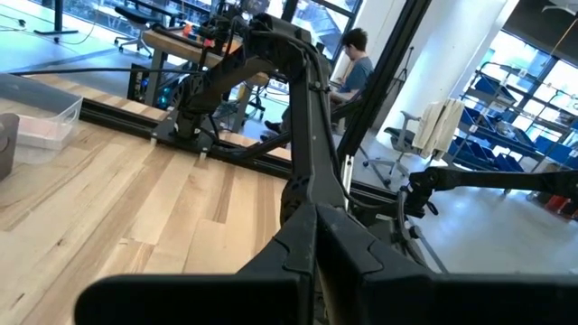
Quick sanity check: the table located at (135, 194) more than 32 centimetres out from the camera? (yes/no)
Yes
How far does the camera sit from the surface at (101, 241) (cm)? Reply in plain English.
It's about 36.8 centimetres away.
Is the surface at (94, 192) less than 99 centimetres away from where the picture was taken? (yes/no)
Yes
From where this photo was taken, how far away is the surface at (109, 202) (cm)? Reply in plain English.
Roughly 43.2 centimetres from the viewpoint.
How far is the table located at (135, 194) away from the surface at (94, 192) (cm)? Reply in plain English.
~5.6 centimetres
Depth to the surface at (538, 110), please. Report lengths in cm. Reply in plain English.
The depth is 403.5 centimetres.
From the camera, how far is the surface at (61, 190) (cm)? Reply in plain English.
41.8 centimetres.
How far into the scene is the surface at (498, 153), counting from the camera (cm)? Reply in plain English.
Maybe 404.0 centimetres.
